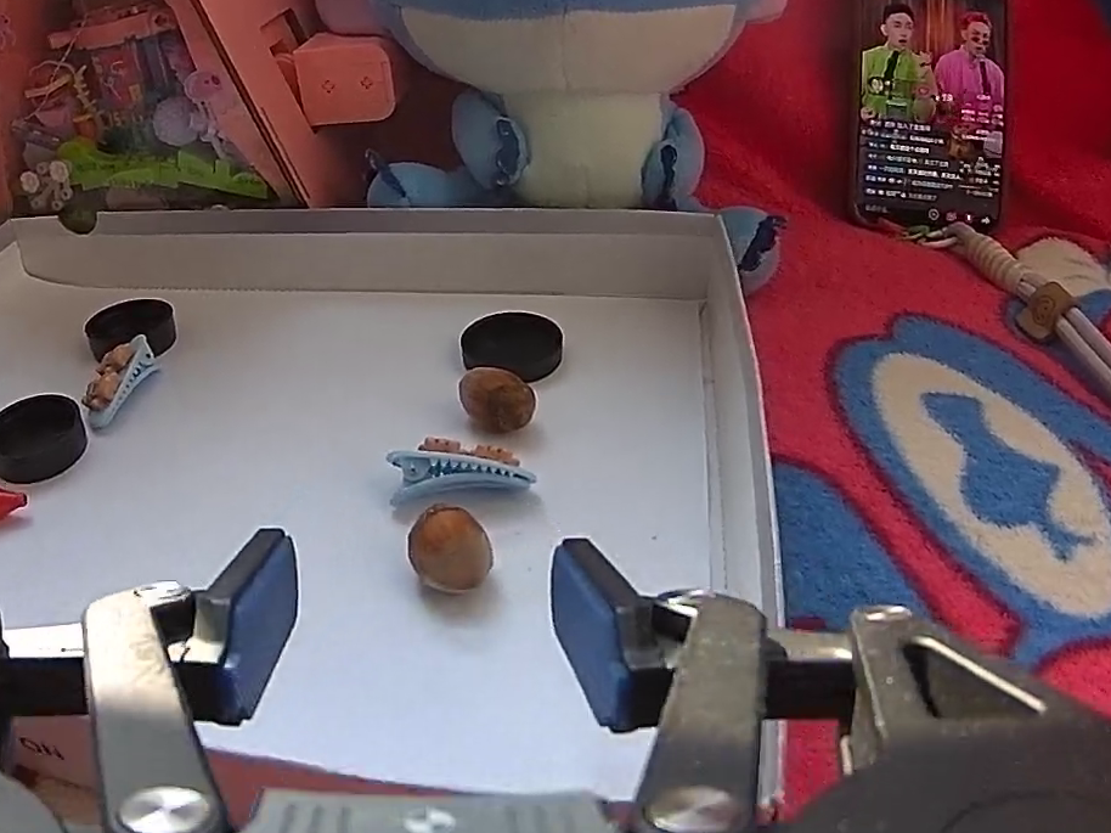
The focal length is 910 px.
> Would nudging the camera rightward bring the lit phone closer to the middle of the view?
Yes.
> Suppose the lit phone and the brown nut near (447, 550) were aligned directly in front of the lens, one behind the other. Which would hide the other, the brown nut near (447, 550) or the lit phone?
The brown nut.
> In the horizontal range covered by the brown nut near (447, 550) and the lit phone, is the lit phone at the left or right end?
Right.
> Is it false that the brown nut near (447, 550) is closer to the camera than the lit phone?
No.
